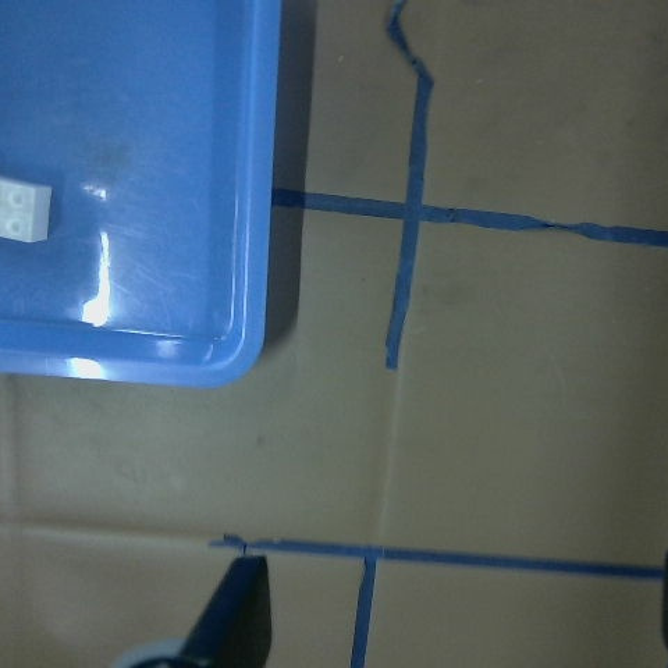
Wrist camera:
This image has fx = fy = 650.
### I'm aiming for the blue tray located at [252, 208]: left or right from here? Use a full sentence.
From the hand's current position, the blue tray is to the left.

### How do I get my jaws over to the white blocks? Need all three directions. Round it. Use a full sentence.
For the tool tip to get to the white blocks, move it 25 centimeters to the left, 11 centimeters up and 22 centimeters forward.

### How much more forward travel do the fingers need to be level with the blue tray? Round it. Use a full sentence.
Measured along the approach axis, the fingertips are short of the blue tray by 22 centimeters.

